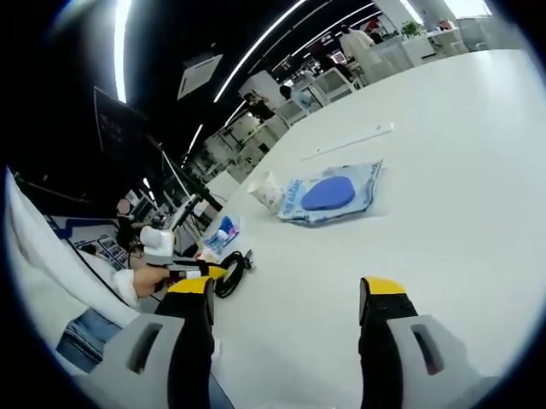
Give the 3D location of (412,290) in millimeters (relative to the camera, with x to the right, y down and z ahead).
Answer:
(123, 87, 120)

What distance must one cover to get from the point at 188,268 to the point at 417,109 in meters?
0.629

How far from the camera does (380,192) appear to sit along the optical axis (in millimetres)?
242

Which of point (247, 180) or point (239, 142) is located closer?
point (247, 180)

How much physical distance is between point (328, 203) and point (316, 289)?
14.6 centimetres

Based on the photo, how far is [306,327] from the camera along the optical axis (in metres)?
0.168

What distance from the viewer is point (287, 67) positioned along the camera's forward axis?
9.522ft

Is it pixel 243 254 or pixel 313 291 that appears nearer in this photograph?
pixel 313 291

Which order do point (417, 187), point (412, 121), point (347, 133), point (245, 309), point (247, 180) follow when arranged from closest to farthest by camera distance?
point (417, 187) → point (245, 309) → point (412, 121) → point (347, 133) → point (247, 180)

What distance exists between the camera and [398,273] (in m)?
0.145

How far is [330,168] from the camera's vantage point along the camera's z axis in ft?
1.174

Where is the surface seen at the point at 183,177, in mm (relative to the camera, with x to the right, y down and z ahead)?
(-483, -106, 787)

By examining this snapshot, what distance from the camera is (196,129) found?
16.199 ft

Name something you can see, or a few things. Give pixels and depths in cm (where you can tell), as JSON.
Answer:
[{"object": "cup", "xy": [269, 191], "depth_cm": 38.4}, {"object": "cable", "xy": [233, 268]}, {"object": "strip", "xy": [348, 141], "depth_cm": 43.5}]

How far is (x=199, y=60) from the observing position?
218.0cm

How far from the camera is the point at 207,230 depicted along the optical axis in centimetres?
76.4

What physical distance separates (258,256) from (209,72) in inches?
148.40

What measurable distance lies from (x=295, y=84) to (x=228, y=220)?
358.9cm
